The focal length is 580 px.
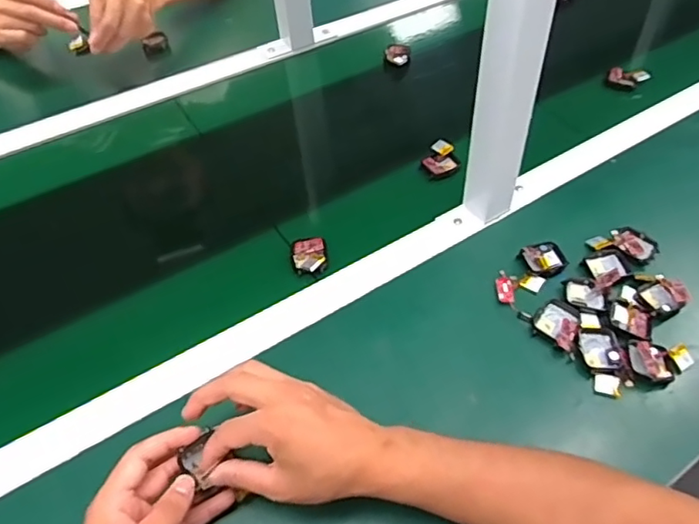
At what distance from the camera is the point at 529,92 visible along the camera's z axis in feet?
1.68

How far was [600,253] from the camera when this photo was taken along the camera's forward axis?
580 mm

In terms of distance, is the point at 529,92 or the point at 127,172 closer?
the point at 529,92

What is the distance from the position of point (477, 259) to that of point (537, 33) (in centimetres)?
22.8

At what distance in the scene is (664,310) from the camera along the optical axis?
1.708 feet

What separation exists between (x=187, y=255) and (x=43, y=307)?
1.115ft

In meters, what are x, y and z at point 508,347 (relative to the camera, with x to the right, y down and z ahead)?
(0.146, 0.079, 0.521)

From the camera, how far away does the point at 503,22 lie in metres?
0.46

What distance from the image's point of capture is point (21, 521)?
44.9cm

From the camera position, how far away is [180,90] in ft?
2.80

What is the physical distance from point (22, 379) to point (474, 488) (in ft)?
1.47

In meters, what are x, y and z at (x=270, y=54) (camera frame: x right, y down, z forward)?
(-0.116, -0.308, 0.868)

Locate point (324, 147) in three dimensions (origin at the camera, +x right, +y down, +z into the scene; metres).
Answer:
(-0.042, -0.197, 0.997)

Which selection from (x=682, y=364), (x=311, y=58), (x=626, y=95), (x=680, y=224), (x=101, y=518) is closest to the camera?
(x=101, y=518)

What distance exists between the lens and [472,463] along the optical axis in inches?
15.84

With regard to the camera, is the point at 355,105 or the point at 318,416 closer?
the point at 318,416

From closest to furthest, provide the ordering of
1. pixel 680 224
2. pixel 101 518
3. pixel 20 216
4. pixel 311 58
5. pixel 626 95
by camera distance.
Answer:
pixel 101 518 → pixel 680 224 → pixel 626 95 → pixel 311 58 → pixel 20 216

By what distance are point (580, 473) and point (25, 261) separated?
1.17 m

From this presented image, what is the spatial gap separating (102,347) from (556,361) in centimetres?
45.3

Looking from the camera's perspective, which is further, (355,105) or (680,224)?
(355,105)

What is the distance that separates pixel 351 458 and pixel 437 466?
0.198ft

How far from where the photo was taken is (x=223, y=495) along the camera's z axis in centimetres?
44.6

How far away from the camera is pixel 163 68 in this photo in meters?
0.90
